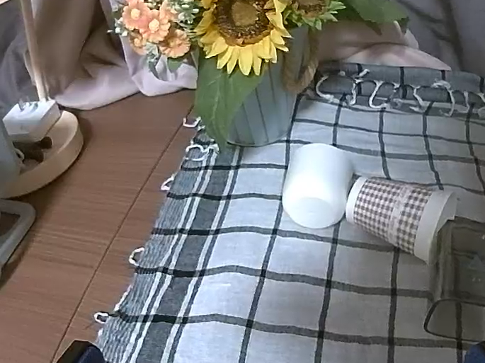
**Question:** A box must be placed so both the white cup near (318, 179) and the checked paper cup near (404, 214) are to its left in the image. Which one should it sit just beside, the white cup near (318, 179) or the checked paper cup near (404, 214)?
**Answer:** the checked paper cup

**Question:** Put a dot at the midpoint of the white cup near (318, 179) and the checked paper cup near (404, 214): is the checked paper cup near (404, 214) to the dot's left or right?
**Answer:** right

